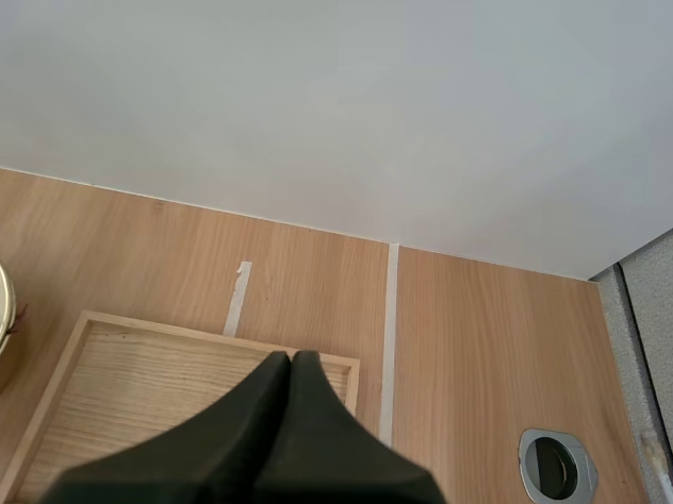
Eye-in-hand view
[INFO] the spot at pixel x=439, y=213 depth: 43.7 centimetres
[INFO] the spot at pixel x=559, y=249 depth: 46.9 centimetres
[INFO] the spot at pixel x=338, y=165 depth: 39.2 centimetres
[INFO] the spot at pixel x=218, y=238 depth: 46.1 centimetres
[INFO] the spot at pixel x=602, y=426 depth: 42.8 centimetres
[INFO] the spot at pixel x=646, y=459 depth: 41.5 centimetres
